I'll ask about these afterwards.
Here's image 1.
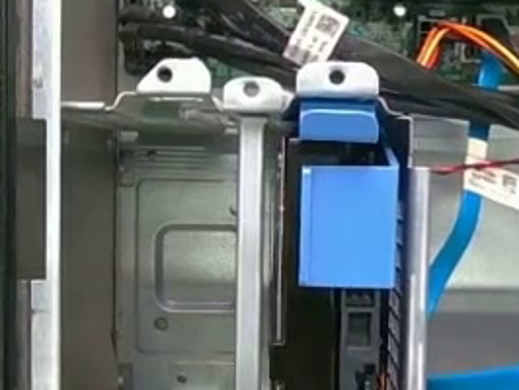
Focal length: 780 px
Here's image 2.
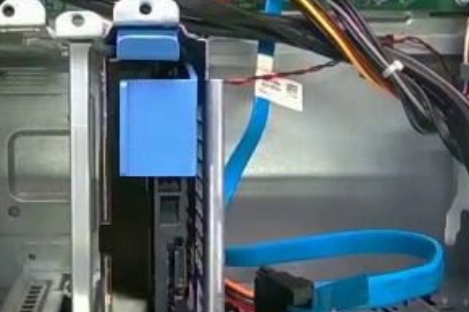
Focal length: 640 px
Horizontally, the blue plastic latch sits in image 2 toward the left.
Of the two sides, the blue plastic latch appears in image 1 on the right.
